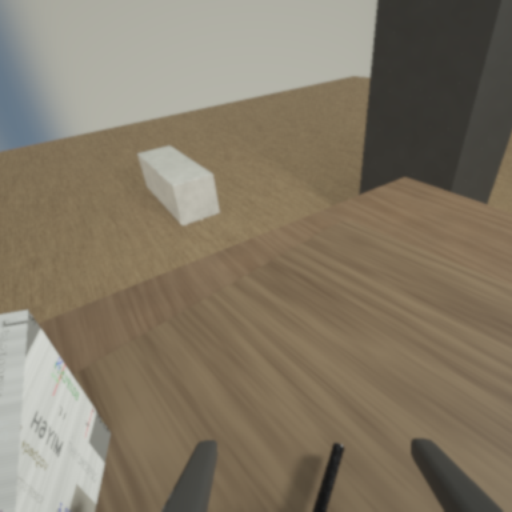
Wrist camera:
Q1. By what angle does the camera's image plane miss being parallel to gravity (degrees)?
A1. 35°

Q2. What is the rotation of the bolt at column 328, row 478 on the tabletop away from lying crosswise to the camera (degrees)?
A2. 63°

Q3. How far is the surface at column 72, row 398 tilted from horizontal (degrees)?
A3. 90°

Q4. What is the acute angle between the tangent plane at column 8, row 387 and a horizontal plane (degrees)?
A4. 34°

